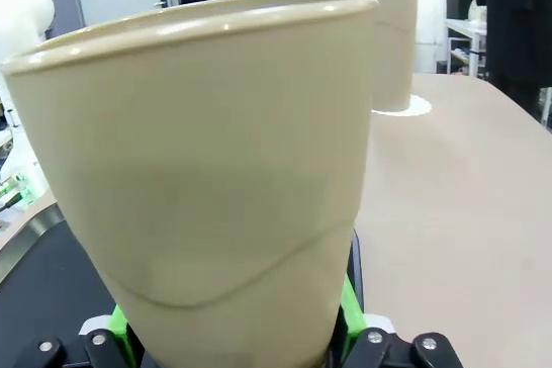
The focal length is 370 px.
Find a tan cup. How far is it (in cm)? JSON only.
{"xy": [198, 131], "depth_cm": 5.5}
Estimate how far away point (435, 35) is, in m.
3.193
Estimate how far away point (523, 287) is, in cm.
16.8
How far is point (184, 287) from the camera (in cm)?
7.6
